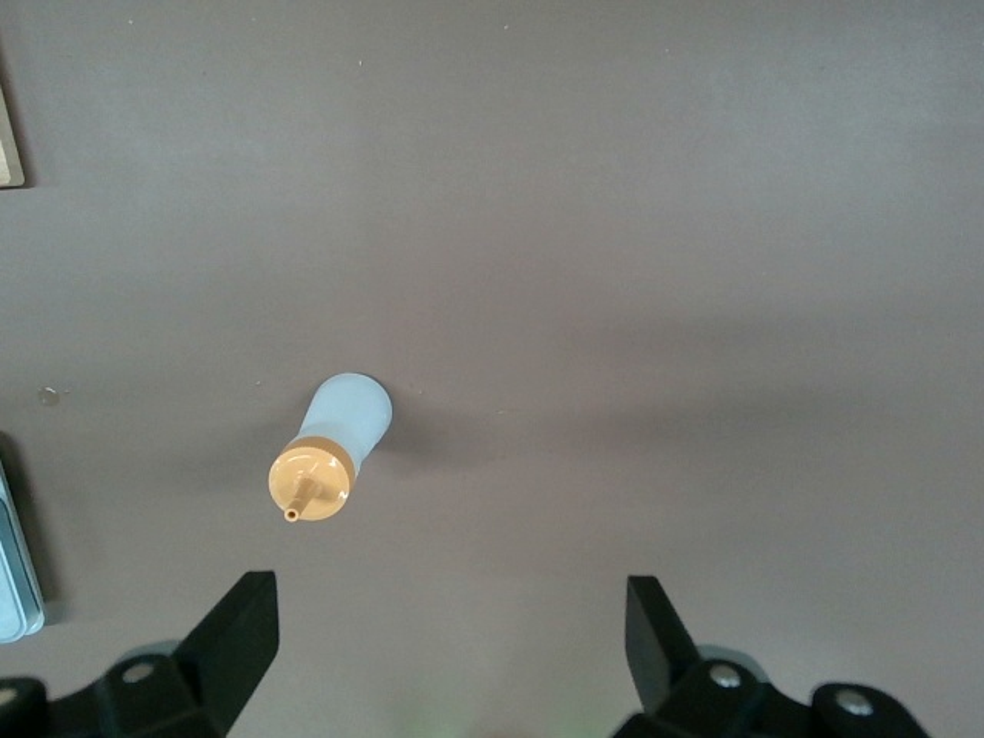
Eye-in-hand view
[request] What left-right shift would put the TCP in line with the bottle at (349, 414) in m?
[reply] 0.099 to the left
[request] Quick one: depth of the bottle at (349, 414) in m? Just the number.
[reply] 0.458
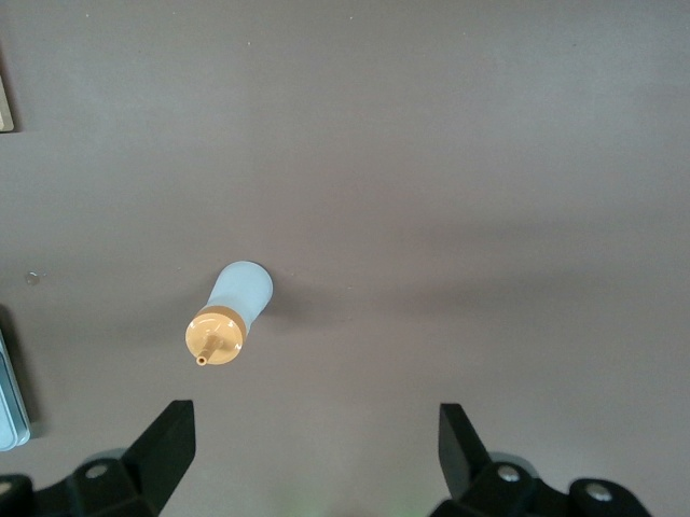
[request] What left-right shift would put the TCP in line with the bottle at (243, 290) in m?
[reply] 0.101 to the left
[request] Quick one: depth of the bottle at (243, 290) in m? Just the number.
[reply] 0.457
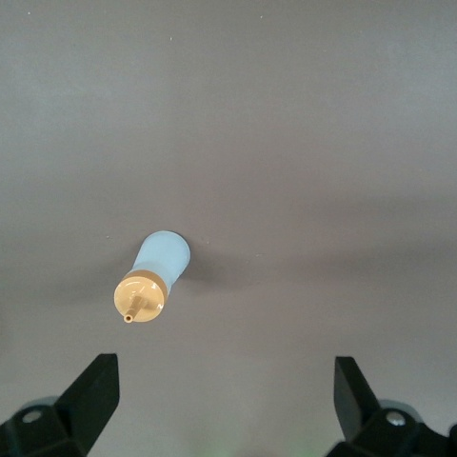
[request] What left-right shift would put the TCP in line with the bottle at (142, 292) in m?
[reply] 0.102 to the left
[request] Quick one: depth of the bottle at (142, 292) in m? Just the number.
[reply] 0.380
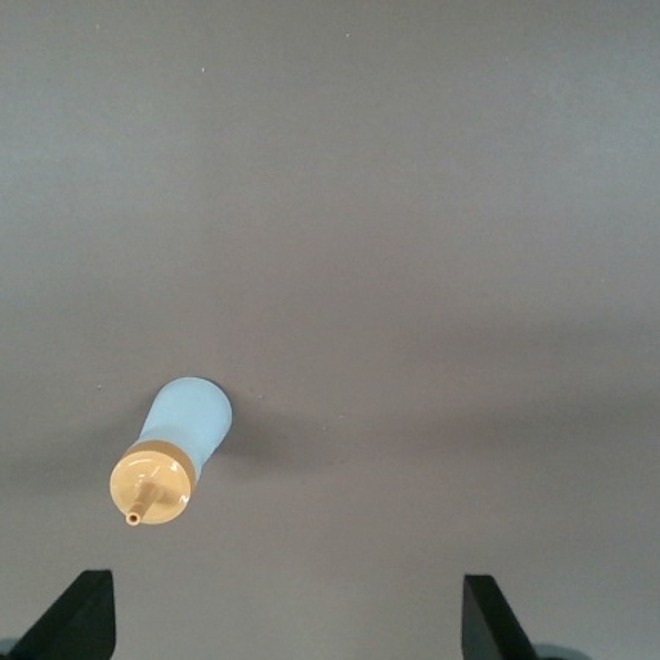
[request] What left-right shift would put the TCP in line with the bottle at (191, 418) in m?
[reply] 0.095 to the left
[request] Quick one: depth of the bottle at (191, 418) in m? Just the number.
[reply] 0.459
